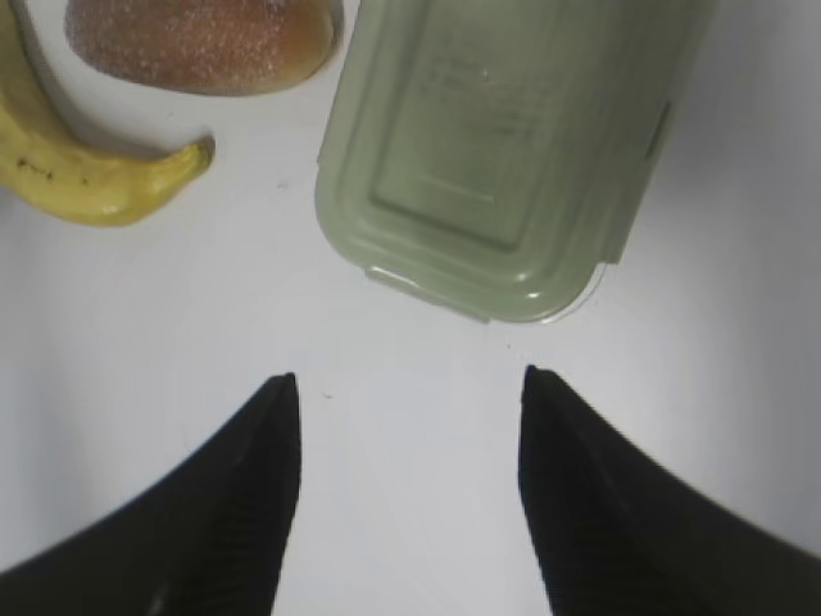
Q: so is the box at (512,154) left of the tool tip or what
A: no
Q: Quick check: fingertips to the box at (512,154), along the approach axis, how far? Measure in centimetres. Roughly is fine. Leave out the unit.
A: 10
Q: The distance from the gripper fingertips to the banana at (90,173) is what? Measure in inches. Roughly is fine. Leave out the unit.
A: 9
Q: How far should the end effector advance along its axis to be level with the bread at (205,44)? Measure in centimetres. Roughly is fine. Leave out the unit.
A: 16
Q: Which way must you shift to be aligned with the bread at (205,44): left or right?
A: left
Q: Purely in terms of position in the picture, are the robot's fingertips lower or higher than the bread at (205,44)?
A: lower
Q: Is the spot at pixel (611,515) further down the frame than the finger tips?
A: yes
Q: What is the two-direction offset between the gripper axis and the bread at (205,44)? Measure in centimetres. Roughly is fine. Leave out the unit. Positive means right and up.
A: [-7, 6]
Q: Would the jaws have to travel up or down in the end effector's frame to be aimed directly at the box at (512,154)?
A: up
